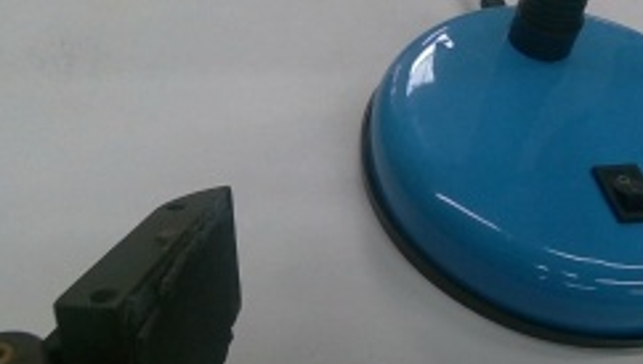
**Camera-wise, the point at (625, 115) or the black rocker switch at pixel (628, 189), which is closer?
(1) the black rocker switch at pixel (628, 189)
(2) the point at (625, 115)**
1

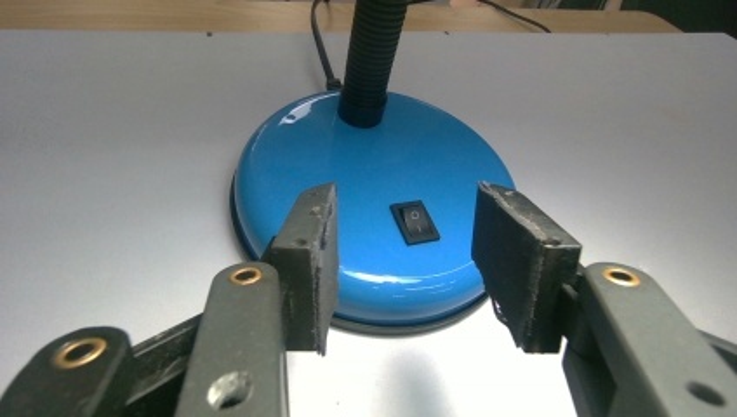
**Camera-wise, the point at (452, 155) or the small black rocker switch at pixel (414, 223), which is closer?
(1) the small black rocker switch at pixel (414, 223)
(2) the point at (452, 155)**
1

